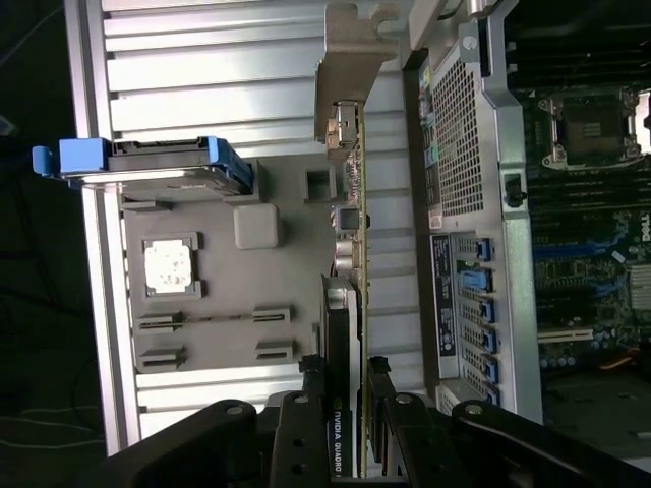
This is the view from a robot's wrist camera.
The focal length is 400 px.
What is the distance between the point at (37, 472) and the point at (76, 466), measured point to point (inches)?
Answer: 5.1 in
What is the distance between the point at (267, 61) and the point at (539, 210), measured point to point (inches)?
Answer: 12.1 in
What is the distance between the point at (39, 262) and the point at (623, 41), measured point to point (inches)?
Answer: 57.4 in
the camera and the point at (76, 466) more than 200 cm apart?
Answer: no
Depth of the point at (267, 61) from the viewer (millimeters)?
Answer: 400 mm
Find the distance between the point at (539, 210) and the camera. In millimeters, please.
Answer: 387 mm
